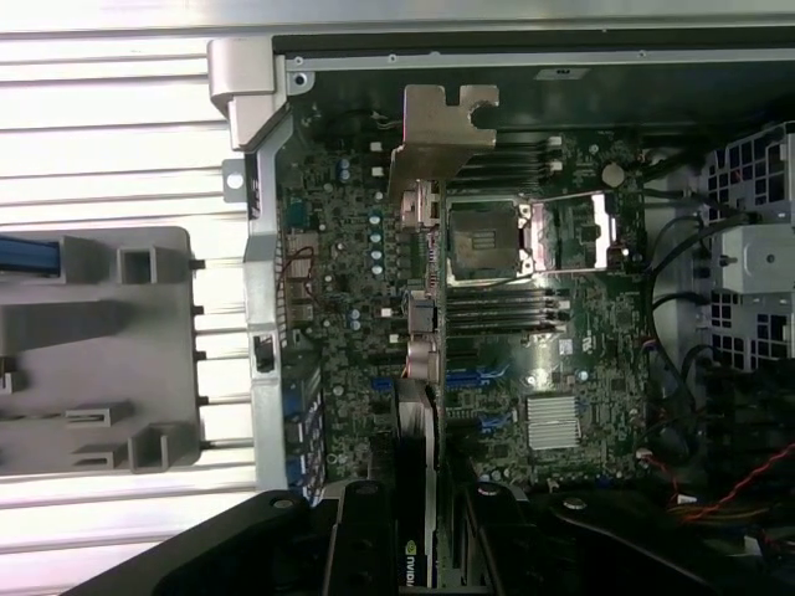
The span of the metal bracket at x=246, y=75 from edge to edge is 41 millimeters.
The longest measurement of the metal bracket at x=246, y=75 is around 57 millimeters.
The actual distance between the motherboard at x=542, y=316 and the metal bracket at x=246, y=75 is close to 290 millimeters.
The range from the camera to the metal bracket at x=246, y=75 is 256 millimeters.
